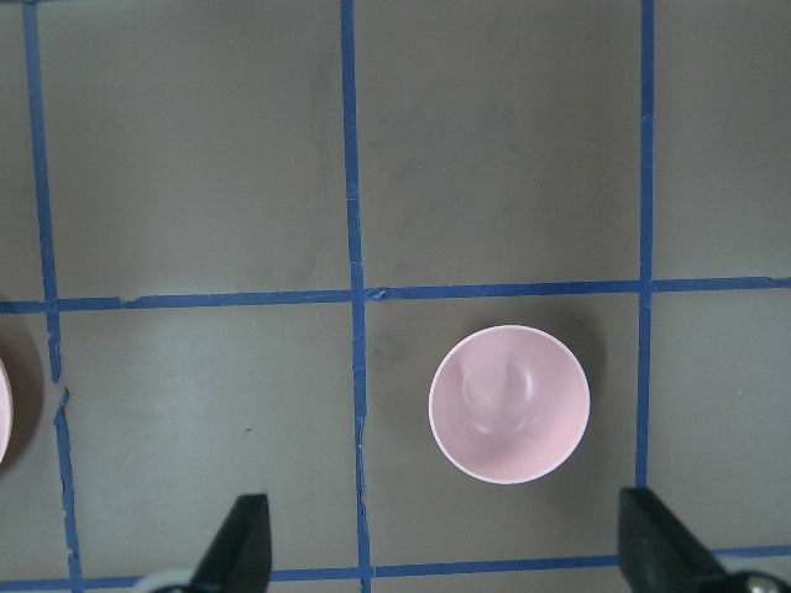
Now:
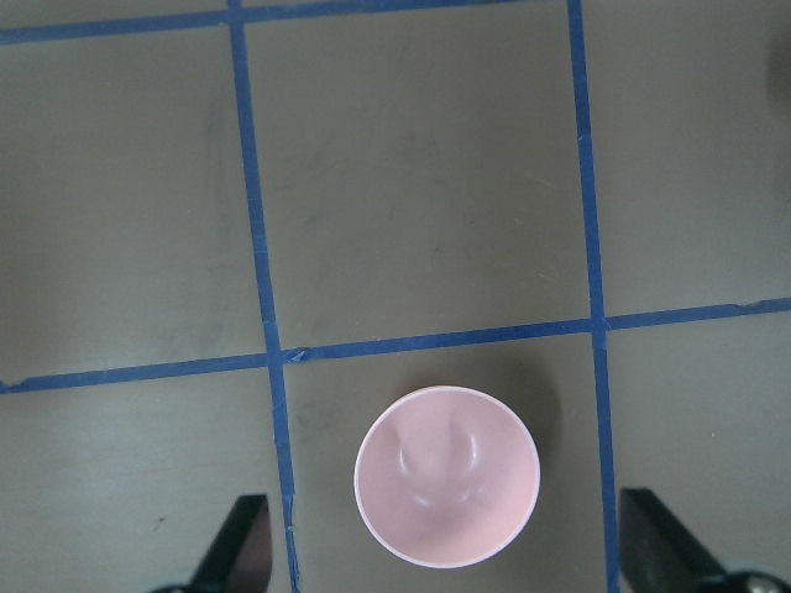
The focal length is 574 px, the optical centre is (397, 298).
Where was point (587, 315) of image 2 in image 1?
[636, 277]
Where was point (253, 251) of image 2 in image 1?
[347, 198]
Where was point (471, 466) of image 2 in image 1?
[525, 402]
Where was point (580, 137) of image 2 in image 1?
[643, 117]
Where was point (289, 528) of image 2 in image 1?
[359, 446]
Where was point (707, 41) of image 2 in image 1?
[764, 38]
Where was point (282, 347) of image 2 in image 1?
[365, 286]
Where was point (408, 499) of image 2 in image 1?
[466, 428]
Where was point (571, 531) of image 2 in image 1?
[606, 469]
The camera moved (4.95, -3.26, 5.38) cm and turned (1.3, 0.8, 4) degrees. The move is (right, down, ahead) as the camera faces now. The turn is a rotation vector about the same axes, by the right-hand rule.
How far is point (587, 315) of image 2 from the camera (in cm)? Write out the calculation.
Match in image 1: (636, 277)
Lens distortion: small
With the camera's turn undone = (636, 277) rotated by (-1.3, -0.8, -4) degrees = (625, 274)
Parallax in y = 274 - 315 = -41 px
Pixels from centre = 274 - 298 = -24 px
Depth = (focal length × move down - pixels from centre × move ahead) / parallax = (574 × (-3.26) - (-24) × 5.38) / (-41) = (-1871.24 - (-129.12)) / (-41) = -1742.12 / (-41) = 42.5 cm
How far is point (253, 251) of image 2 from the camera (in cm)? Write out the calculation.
Match in image 1: (347, 198)
Lens distortion: small
With the camera's turn undone = (347, 198) rotated by (-1.3, -0.8, -4) degrees = (333, 215)
Parallax in x = 333 - 253 = 80 px
Pixels from centre = 333 - 397 = -64 px
Depth = (focal length × move right - pixels from centre × move ahead) / parallax = (574 × 4.95 - (-64) × 5.38) / 80 = (2841.3 - (-344.32)) / 80 = 3185.62 / 80 = 39.8 cm
